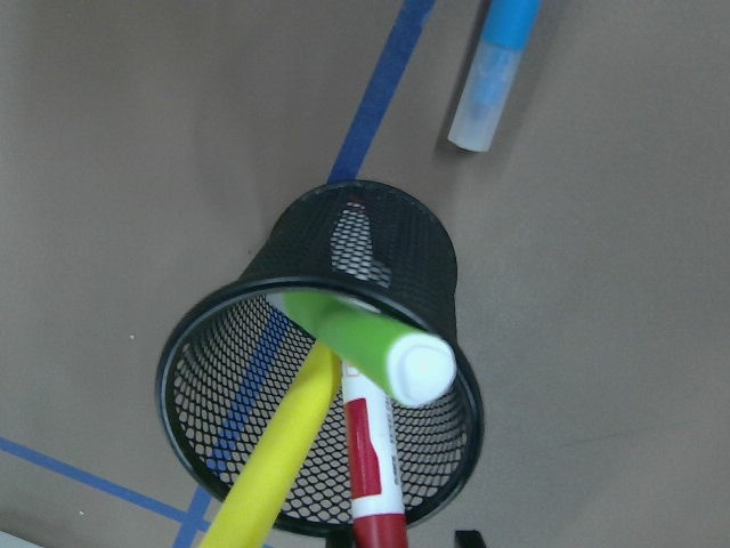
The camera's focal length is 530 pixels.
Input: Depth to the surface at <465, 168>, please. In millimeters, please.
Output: Maybe 203 millimeters.
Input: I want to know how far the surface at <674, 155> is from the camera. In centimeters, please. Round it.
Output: I'd say 19 centimeters.
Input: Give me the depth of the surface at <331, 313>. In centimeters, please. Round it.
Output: 14 centimeters from the camera.
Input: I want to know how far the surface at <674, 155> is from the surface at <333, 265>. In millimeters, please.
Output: roughly 140 millimeters
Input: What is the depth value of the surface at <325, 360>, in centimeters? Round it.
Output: Estimated at 15 centimeters.
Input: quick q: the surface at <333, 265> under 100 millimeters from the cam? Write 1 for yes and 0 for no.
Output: 0
